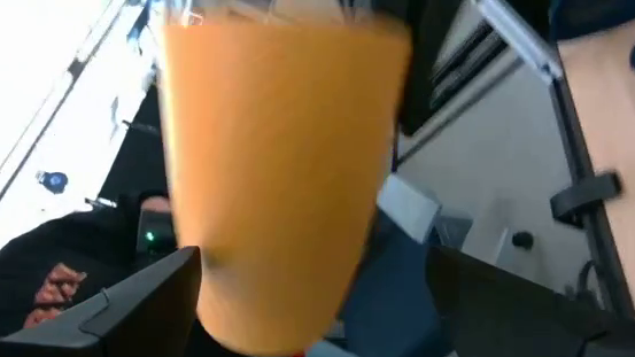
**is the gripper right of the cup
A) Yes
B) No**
A) Yes

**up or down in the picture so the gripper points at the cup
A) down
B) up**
B) up

